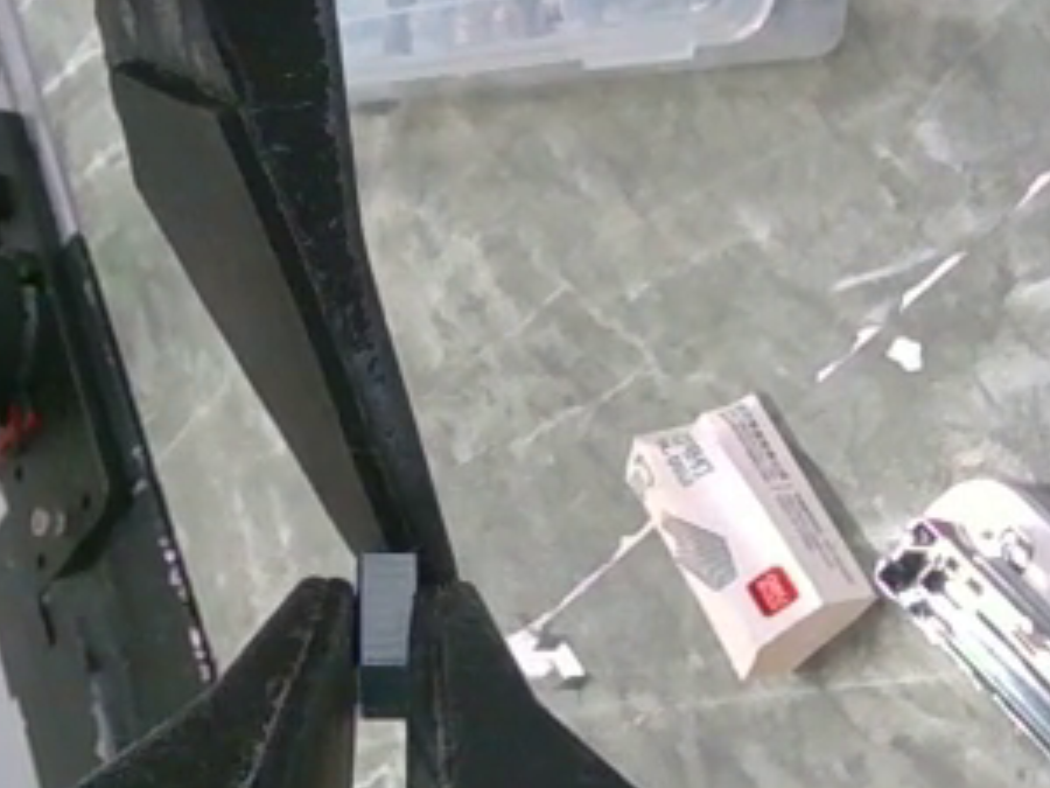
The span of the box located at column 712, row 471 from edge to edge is 3.3 cm.
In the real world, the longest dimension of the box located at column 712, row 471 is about 5.3 cm.
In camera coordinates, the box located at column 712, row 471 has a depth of 31.8 cm.
